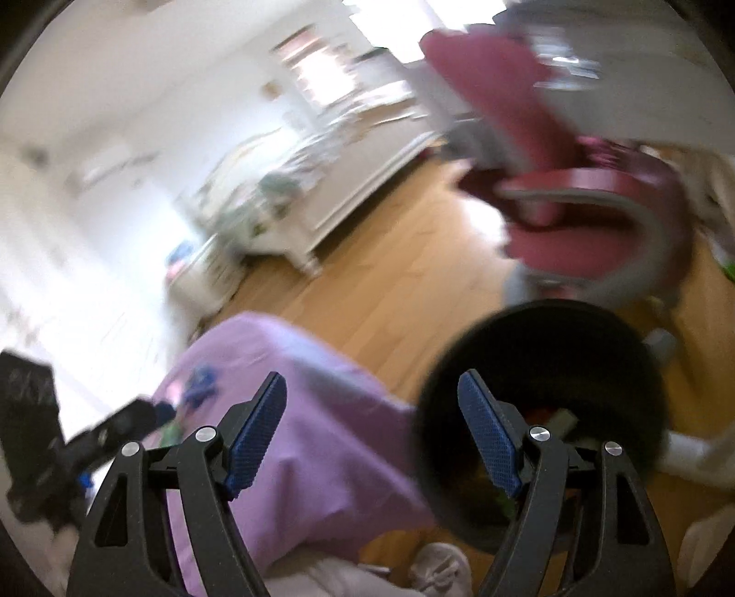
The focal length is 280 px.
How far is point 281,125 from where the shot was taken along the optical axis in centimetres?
328.9

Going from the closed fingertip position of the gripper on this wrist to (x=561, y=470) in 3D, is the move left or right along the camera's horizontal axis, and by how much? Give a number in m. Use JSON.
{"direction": "right", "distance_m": 0.050}

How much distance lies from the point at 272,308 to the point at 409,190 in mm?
1318

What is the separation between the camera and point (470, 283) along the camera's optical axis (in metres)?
1.065

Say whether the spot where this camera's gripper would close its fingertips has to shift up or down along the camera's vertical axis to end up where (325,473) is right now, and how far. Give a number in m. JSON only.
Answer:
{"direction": "down", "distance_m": 0.140}

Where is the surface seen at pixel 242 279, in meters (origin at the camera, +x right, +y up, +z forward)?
(-1.351, 0.292, 2.828)

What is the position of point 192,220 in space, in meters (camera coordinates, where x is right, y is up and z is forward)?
(-2.161, 1.067, 2.887)

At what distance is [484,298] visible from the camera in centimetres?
97.6

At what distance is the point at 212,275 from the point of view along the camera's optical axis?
8.190 feet

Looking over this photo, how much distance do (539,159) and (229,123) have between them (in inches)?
157.36

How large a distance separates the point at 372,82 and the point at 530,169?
405.4cm

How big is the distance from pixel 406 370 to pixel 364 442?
60.1cm

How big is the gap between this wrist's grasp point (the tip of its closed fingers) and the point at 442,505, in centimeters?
18.5

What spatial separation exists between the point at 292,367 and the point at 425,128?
2.605 metres

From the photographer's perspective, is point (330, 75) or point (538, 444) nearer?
point (538, 444)

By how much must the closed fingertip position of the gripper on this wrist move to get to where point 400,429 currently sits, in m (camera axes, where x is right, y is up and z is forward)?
(0.054, -0.178, 0.335)

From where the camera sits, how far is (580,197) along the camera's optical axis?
23.6cm

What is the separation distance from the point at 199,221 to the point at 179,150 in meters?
1.023

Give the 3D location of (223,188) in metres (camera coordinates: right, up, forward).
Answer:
(-1.807, 1.472, 2.994)

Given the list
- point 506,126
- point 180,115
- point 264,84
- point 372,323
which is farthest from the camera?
point 264,84

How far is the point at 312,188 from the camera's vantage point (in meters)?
1.641

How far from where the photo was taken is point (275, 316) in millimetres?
1791

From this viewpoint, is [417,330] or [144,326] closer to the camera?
[417,330]

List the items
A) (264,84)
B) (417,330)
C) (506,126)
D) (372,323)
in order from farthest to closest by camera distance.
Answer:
(264,84) → (372,323) → (417,330) → (506,126)

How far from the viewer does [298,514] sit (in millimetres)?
211

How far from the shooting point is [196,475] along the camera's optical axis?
5.4cm

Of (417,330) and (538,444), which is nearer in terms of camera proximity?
(538,444)
